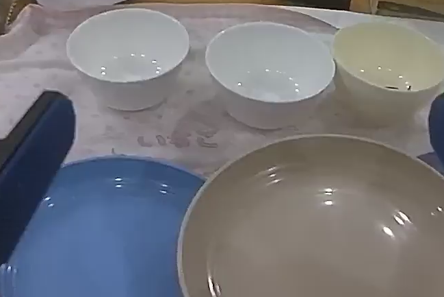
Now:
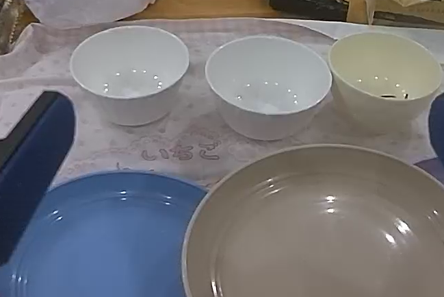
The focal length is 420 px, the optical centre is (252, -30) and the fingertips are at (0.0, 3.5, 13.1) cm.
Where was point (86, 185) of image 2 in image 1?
[81, 171]
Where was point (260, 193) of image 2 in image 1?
[259, 183]
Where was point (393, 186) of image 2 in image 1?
[395, 179]
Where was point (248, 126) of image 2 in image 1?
[249, 114]
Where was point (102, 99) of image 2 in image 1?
[100, 83]
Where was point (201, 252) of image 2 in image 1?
[197, 244]
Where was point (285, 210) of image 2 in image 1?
[285, 202]
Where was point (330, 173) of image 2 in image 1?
[332, 164]
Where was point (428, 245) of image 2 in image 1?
[431, 240]
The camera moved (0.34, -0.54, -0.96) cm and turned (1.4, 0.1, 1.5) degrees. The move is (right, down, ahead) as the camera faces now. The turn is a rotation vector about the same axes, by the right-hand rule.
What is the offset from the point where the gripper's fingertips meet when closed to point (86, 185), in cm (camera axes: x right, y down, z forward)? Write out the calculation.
Match in image 1: (81, 171)
Lens distortion: too large to triangulate
Depth: about 28.8 cm
Right of the camera: about -13.5 cm
Down from the camera: about 17.4 cm
From the fingertips = (right, down, depth) - fingertips = (-13.5, 17.4, 28.8) - (0.0, 3.5, 13.1) = (-13.5, 13.9, 15.7) cm
If I closed now, would that point be between the fingertips? no
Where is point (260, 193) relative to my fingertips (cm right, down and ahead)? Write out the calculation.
Match in image 1: (259, 183)
Lens distortion: too large to triangulate
Depth: about 28.9 cm
Right of the camera: about 0.6 cm
Down from the camera: about 17.1 cm
From the fingertips = (right, down, depth) - fingertips = (0.6, 17.1, 28.9) - (0.0, 3.5, 13.1) = (0.6, 13.6, 15.8) cm
If I closed now, would that point be between the fingertips? no
